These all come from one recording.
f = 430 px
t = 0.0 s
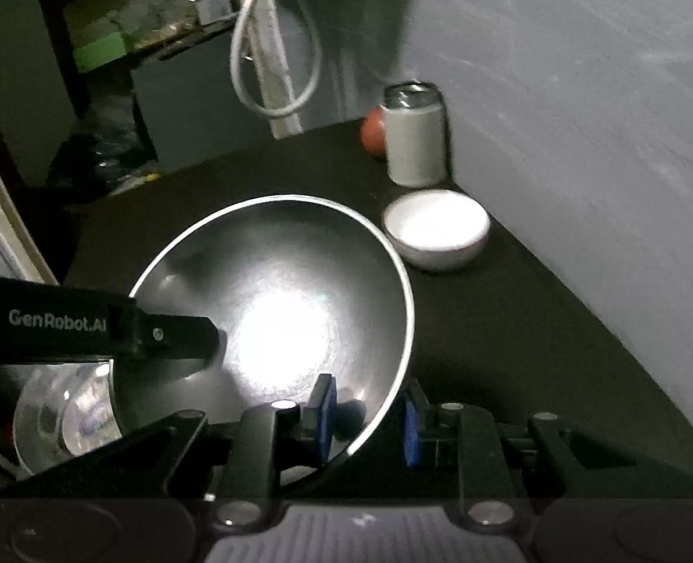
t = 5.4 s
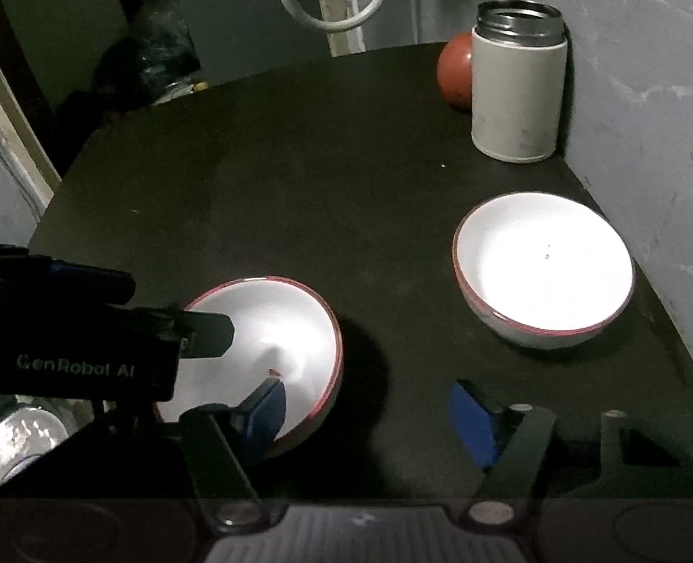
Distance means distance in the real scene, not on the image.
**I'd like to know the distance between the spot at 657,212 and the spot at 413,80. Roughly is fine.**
279 mm.

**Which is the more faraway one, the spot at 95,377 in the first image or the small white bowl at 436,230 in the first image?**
The small white bowl at 436,230 in the first image.

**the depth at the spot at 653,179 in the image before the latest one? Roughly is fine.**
201 mm.

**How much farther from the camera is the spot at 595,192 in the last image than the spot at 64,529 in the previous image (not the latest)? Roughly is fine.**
212 mm.

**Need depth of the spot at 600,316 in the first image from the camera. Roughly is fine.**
290 mm.

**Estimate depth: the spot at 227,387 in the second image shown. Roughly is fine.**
197 mm.

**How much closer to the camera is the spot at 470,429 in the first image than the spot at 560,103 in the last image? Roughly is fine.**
170 mm.

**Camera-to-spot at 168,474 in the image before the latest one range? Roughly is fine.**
64 mm.

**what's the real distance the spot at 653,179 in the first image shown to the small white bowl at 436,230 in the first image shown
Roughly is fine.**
202 mm.

